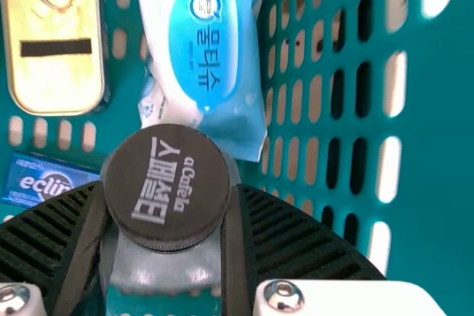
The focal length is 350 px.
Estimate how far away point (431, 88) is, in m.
0.12
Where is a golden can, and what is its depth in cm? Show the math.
Position in the image: (51, 43)
Endpoints: (5, 38), (105, 29)
Span in the image = sqrt((105 - 5)^2 + (38 - 29)^2) = 100 px
True span ≈ 5.9 cm
Depth = focal length * true span / span in the image = 350 * 5.9 / 100 = 20.6 cm
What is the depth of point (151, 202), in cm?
10.5
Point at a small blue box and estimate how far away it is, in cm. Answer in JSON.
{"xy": [42, 181], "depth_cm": 23.8}
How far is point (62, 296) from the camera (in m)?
0.07
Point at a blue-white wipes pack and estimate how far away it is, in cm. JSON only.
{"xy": [206, 52], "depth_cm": 21.1}
